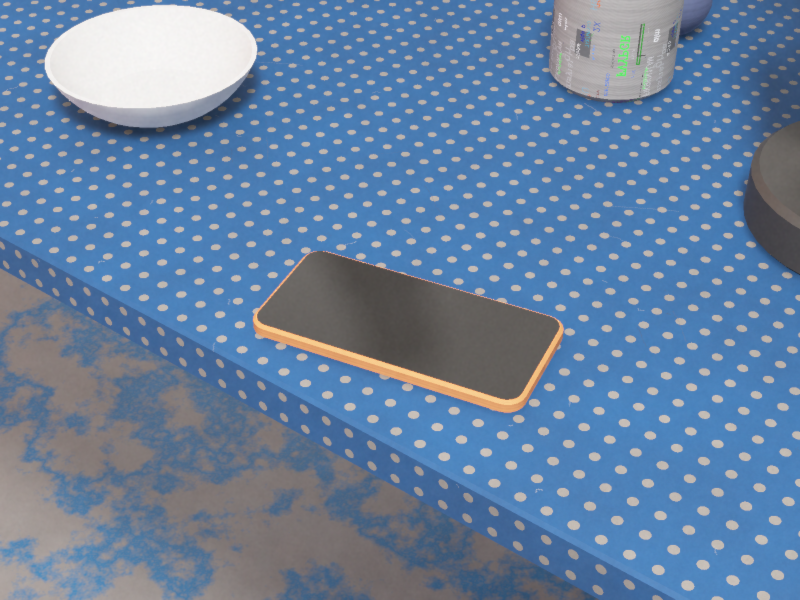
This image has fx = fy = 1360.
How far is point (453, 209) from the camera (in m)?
0.793
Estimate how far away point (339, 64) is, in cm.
92.6
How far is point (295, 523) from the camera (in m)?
1.594
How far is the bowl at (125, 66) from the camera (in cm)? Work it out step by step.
Physical size ≈ 13.0 cm
Opposite edges: (45, 66), (251, 66)
Apparent size = 251 - 45 = 206 px
Distance = focal length * physical size / apparent size = 1360 * 13.0 / 206 = 85.8 cm
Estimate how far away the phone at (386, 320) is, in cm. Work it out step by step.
Physical size ≈ 15.1 cm
Opposite edges: (278, 286), (544, 370)
Apparent size = sqrt((544 - 278)^2 + (370 - 286)^2) = 279 px
Distance = focal length * physical size / apparent size = 1360 * 15.1 / 279 = 73.6 cm
